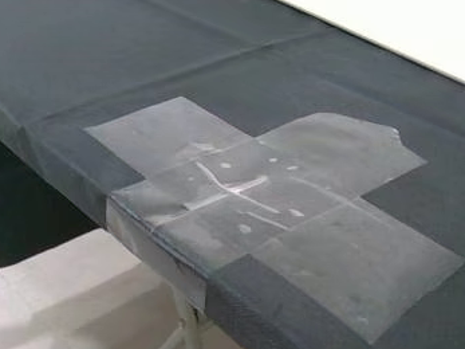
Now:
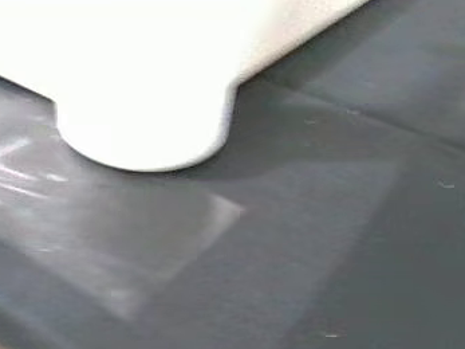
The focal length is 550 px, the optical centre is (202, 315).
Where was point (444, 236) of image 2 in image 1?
out of view
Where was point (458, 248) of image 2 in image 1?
out of view
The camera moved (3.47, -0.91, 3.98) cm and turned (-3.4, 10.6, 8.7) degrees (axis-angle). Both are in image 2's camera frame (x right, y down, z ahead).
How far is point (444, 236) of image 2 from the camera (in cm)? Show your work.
In image 1: out of view, so can't triangulate
Estimated depth ≈ 17.4 cm
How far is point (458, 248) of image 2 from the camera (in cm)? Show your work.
In image 1: out of view, so can't triangulate
Estimated depth ≈ 16.9 cm
